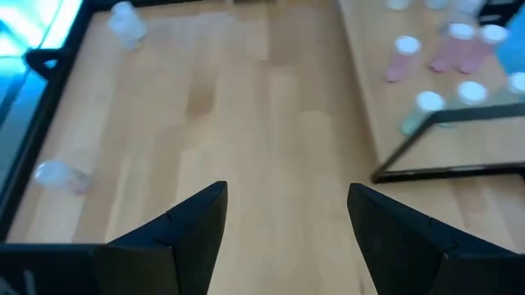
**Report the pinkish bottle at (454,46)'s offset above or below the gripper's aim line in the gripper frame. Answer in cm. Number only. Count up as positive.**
6.6

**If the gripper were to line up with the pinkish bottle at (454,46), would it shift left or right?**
right

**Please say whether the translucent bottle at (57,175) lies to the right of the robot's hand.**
Nope

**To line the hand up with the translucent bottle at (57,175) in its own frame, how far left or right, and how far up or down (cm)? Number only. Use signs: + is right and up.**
-28.8, -9.7

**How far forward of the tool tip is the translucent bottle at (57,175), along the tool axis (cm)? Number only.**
22.1

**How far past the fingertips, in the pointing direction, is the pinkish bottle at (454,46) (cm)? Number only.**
26.8

